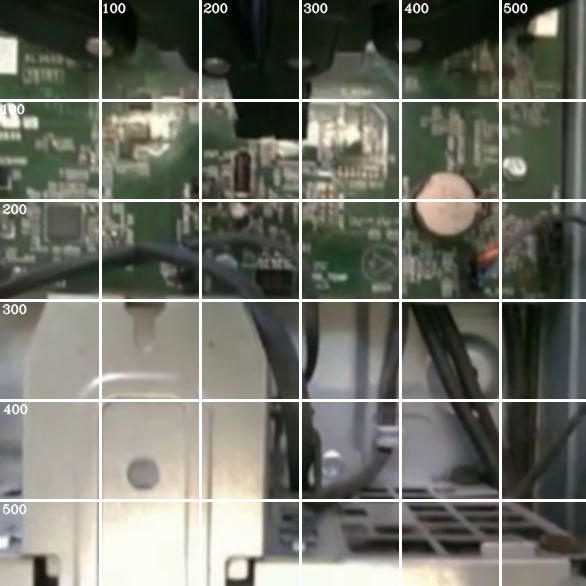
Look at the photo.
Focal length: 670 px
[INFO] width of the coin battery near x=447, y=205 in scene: 0.020 m
